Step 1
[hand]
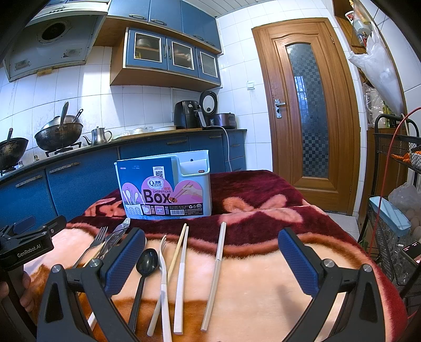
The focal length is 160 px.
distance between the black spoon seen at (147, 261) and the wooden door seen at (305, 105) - 151.1 centimetres
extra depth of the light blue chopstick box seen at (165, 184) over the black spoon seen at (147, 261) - 11.0 centimetres
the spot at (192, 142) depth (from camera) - 104.1 centimetres
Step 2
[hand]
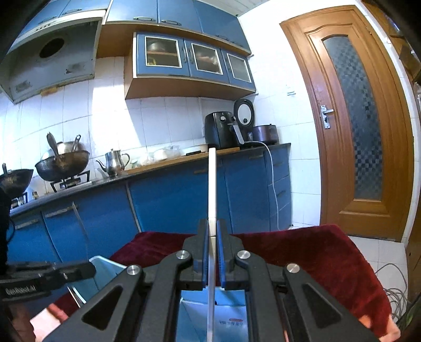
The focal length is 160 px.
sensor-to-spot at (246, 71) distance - 122.9 centimetres
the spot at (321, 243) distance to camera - 26.0 centimetres
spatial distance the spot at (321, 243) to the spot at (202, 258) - 31.0 centimetres
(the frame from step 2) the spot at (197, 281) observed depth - 6.3 centimetres
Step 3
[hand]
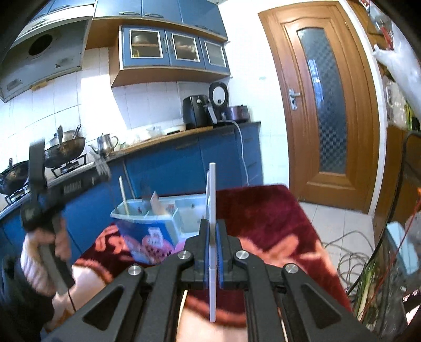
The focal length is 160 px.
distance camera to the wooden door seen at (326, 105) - 92.4 centimetres
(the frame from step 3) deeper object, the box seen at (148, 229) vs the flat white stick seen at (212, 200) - the box
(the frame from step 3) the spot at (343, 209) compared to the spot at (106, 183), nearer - the spot at (106, 183)
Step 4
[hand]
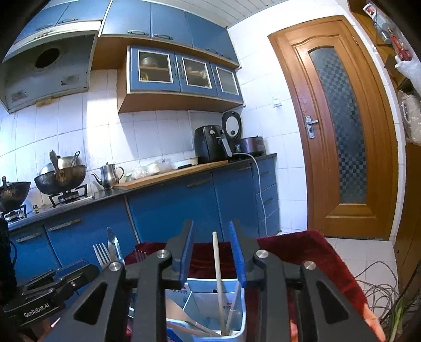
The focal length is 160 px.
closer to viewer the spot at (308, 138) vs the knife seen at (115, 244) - the knife seen at (115, 244)
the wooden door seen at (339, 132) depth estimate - 87.8 centimetres
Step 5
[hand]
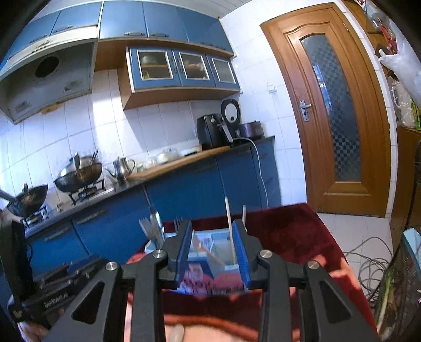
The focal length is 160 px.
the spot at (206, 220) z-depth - 58.9 centimetres
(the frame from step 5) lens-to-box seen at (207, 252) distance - 23.2 centimetres
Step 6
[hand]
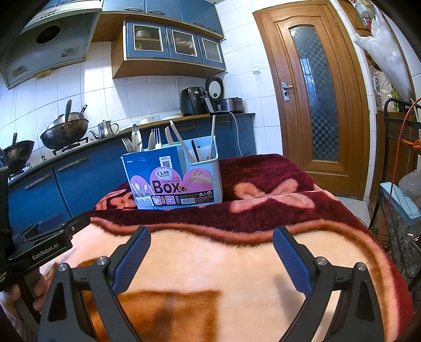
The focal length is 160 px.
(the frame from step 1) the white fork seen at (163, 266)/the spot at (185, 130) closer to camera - the white fork seen at (163, 266)
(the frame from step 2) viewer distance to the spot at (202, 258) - 7.5 centimetres
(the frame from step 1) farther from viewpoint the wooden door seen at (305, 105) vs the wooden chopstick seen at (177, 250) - the wooden door
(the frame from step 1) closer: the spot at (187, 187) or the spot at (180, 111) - the spot at (187, 187)
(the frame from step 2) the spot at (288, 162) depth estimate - 126.4 centimetres
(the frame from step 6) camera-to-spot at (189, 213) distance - 26.9 centimetres
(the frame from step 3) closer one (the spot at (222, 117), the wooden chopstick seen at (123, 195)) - the wooden chopstick seen at (123, 195)
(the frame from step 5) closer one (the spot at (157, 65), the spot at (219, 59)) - the spot at (157, 65)
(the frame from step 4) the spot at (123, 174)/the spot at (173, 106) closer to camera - the spot at (123, 174)
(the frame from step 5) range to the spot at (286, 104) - 120.0 centimetres
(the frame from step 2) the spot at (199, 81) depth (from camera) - 94.3 centimetres
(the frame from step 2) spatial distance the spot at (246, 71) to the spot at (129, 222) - 152.8 centimetres
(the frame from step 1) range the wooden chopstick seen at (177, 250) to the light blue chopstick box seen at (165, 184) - 11.9 centimetres
